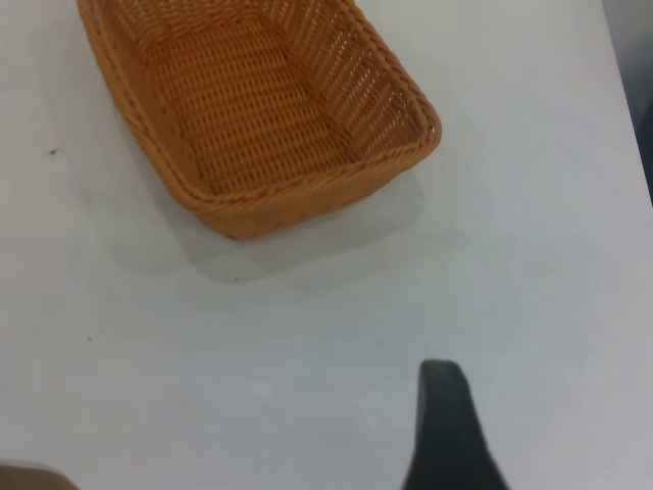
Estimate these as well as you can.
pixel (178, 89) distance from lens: 53.5 cm
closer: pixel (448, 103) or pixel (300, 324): Pixel (300, 324)
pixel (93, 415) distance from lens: 40.6 cm
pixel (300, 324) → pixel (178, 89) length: 23.5 cm
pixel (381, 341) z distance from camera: 45.2 cm
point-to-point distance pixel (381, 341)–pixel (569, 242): 18.5 cm
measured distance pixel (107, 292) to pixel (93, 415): 8.9 cm
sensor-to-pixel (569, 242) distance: 51.1 cm
